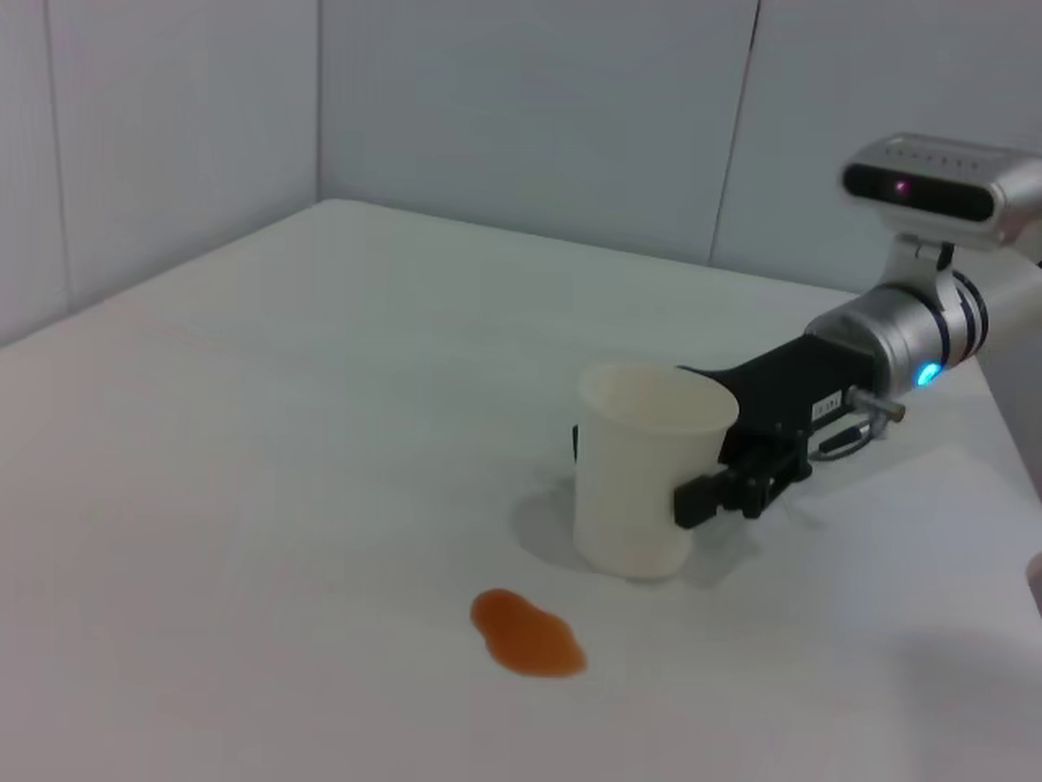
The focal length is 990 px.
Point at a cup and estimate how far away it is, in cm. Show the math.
Pixel: (643, 474)
Edge pixels: (601, 568), (668, 366)
Apparent size = √((668 − 601)² + (568 − 366)²) = 213 px
Physical size ≈ 10.0 cm
Depth = focal length × physical size ÷ apparent size = 990 × 10.0 ÷ 213 = 46.5 cm
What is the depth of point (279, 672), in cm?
36.3
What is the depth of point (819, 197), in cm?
85.7
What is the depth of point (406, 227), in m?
0.90
